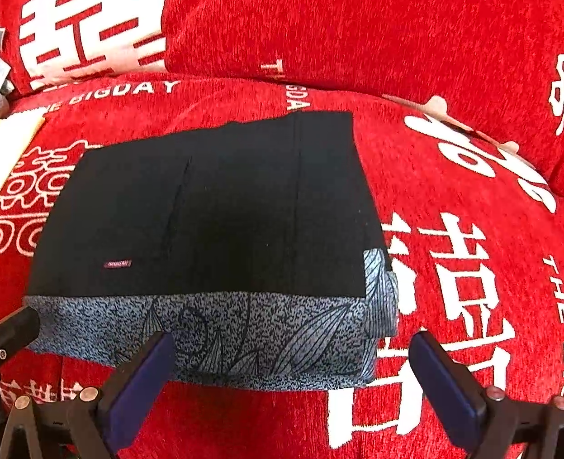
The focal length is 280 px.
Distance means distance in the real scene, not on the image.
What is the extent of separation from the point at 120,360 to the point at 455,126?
54.9 centimetres

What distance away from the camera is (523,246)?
10.39 inches

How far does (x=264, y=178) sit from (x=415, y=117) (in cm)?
32.1

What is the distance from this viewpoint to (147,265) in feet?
0.493

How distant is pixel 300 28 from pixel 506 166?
0.421m

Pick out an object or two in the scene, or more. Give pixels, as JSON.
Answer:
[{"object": "sofa cover", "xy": [457, 36]}]

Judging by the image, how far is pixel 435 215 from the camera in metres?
0.266

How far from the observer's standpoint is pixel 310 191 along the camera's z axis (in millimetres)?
177

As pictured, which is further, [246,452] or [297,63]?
[297,63]

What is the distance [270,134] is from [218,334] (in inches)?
5.72

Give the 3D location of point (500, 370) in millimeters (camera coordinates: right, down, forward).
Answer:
(205, 127, 176)

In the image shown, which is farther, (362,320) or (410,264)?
(410,264)

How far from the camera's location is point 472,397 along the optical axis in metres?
0.058

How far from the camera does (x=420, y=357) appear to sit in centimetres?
9.1

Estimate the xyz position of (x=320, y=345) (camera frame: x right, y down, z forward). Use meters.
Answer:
(0.018, 0.055, 0.125)

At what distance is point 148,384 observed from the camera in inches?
3.15

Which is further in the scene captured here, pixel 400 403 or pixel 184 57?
pixel 184 57

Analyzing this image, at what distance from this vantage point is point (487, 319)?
203 mm
